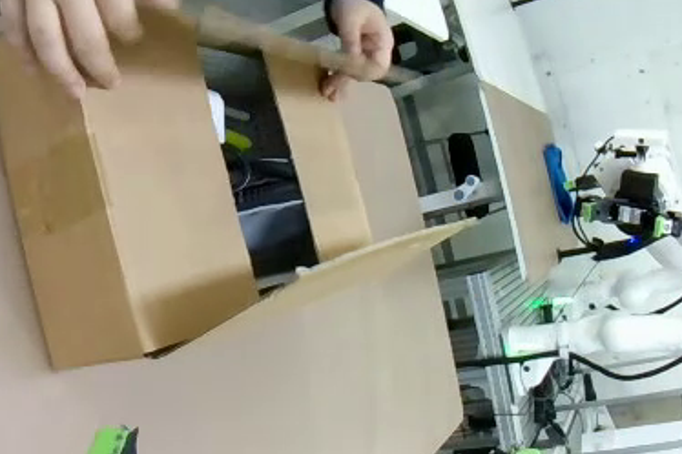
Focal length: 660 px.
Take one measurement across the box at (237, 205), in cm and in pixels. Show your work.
Physical size ≈ 23.8 cm
Opposite edges: (195, 17), (260, 309)
Apparent size = √((260 − 195)² + (309 − 17)²) = 299 px
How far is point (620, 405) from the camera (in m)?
2.533
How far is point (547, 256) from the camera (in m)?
1.971
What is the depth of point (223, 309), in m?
0.475
